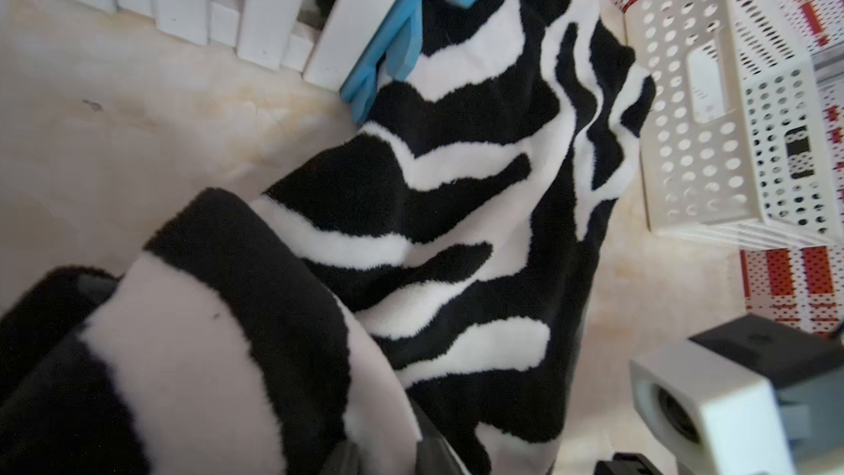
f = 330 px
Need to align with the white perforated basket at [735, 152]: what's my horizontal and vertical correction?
0.294 meters right and 0.048 meters up
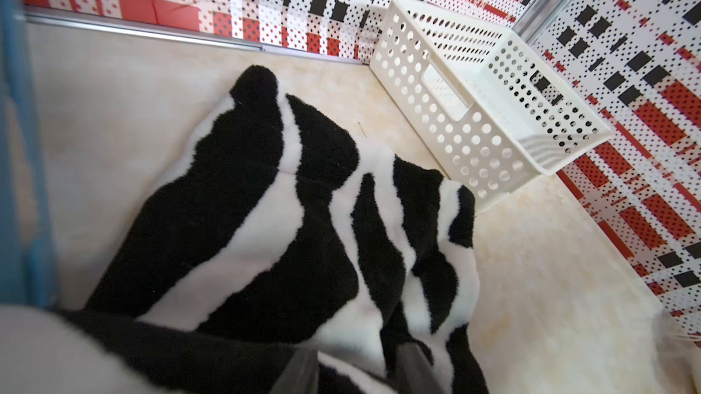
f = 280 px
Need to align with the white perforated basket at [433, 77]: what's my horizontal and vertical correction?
0.087 meters right and 0.070 meters up
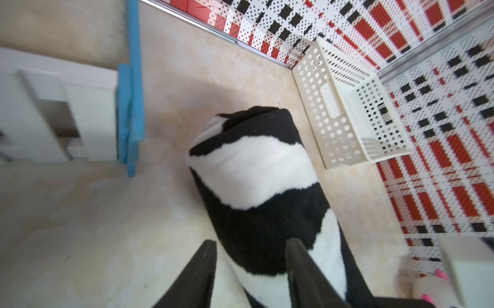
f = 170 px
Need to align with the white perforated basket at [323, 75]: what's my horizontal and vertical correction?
0.146 meters right and 0.061 meters up
